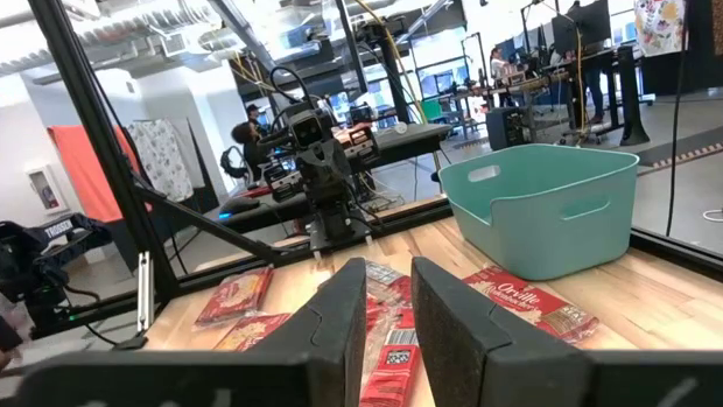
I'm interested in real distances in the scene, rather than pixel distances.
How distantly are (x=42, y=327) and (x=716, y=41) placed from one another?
20.362 feet

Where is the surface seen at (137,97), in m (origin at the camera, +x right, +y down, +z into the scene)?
(-2.838, -1.342, 4.726)

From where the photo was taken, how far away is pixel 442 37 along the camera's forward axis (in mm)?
5092

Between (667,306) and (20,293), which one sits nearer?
(667,306)

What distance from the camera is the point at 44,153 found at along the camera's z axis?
12.537 ft

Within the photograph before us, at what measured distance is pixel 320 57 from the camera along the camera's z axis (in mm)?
5086

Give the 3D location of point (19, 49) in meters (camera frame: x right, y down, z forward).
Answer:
(-3.249, -1.462, 3.535)

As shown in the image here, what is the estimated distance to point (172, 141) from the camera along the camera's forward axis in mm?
4844

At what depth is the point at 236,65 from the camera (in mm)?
4961

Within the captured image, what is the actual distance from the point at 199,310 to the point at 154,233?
18.5 centimetres

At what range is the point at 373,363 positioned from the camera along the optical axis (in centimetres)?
39.8

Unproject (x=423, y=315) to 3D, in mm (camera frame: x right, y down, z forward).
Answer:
(16, 28, 96)

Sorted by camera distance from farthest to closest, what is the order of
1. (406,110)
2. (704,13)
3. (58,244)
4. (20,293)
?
(704,13) > (406,110) > (58,244) > (20,293)

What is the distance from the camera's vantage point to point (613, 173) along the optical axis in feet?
1.360

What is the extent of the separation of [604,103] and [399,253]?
4.436 metres

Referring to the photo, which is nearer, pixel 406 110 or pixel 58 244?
pixel 58 244

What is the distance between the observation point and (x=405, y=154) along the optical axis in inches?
42.20

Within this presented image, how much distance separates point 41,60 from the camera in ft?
12.069

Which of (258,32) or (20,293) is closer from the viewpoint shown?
(20,293)

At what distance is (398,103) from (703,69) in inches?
199.60

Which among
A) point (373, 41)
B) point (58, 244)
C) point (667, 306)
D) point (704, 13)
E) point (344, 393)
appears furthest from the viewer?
point (704, 13)

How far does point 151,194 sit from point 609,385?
781 millimetres

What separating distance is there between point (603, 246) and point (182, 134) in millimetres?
5308
